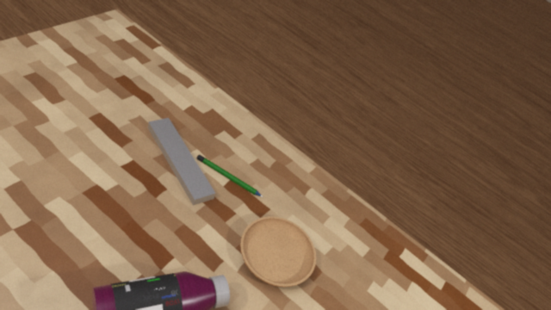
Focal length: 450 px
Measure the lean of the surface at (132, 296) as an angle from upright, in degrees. 89
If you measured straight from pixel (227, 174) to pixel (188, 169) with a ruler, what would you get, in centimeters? 5.1
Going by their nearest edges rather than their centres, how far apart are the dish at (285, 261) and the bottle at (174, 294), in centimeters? 3.8
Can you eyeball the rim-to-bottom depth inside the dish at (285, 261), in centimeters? 1.1
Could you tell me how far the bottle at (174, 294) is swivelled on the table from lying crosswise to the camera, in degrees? 20
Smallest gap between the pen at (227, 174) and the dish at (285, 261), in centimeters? 3.9
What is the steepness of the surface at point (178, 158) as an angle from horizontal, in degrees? 0
